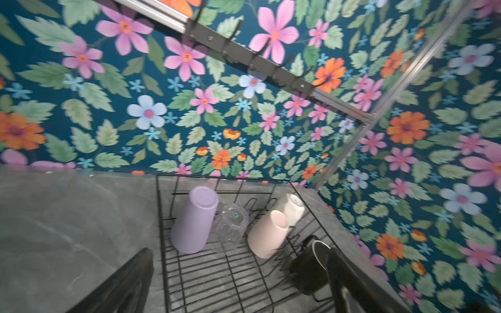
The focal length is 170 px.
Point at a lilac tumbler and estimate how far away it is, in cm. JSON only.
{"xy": [190, 230], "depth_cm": 35.7}
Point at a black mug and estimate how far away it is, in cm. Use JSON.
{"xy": [308, 265], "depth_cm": 40.9}
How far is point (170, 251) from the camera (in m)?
0.39
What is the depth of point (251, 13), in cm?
40.1
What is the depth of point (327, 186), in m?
0.93
